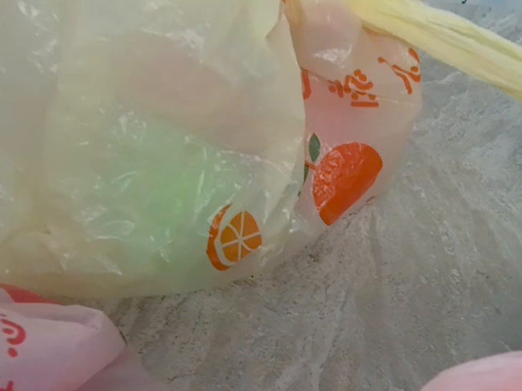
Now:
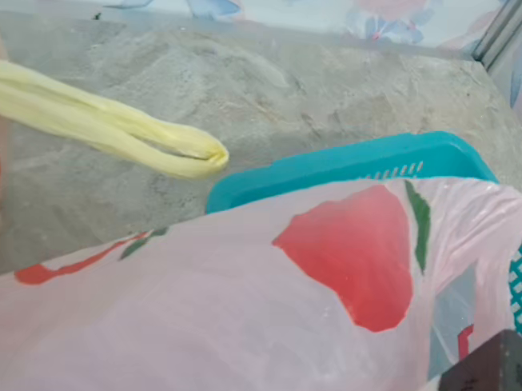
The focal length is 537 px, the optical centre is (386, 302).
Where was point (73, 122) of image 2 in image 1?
[502, 70]
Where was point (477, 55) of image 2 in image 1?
out of view
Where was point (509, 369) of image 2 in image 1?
moved
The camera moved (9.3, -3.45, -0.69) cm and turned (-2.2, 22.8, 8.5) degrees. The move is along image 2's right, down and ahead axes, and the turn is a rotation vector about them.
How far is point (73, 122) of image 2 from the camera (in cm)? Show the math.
In image 1: (502, 70)
Lens distortion: small, but non-square pixels can throw off triangulation
Estimated depth ≈ 27.6 cm
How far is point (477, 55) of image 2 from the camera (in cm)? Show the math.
In image 1: out of view, so can't triangulate
Estimated depth ≈ 82.5 cm
